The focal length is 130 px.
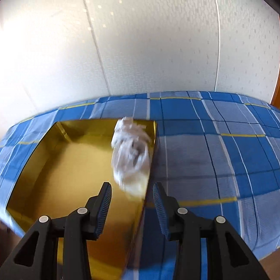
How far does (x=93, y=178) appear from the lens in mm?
244

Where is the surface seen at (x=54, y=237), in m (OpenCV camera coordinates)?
(-0.052, 0.059, 0.050)

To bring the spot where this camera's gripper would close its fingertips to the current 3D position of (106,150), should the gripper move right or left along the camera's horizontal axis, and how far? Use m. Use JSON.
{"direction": "left", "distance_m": 0.069}

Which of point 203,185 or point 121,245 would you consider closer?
point 121,245

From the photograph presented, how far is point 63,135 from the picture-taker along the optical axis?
33.6 centimetres

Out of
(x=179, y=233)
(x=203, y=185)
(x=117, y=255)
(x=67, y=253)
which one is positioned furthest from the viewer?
(x=203, y=185)

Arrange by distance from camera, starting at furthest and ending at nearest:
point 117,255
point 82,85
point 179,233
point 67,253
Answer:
point 82,85 > point 117,255 > point 179,233 > point 67,253

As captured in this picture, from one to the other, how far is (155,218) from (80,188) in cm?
15.5

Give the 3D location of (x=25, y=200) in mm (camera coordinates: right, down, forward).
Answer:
(-270, 138, 196)

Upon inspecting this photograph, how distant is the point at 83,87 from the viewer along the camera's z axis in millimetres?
436

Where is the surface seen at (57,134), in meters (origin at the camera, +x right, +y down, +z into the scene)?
(-0.230, -0.018, 0.317)

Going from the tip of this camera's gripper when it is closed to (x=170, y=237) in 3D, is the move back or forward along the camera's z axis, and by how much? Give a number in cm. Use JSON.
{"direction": "back", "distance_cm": 6.4}

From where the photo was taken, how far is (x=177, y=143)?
0.287 m

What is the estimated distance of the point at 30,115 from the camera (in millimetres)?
503

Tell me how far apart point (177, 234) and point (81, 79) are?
1.659ft

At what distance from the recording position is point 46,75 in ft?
1.228

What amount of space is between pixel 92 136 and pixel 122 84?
223mm

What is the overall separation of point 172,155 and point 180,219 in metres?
0.206

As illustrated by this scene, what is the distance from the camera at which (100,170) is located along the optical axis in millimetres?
255

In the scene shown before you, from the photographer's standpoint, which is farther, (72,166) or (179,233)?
(72,166)

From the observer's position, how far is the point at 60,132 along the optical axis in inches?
12.89

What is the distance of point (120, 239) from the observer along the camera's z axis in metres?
0.165

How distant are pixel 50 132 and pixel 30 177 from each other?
13.2 centimetres

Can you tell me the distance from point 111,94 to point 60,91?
21.8 cm

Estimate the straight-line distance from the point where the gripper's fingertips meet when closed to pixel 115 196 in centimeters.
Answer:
11.2

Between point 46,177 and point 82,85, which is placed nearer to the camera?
point 46,177

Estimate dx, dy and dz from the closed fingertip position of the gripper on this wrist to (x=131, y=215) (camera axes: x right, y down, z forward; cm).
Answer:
(-0.7, 7.9, 6.6)
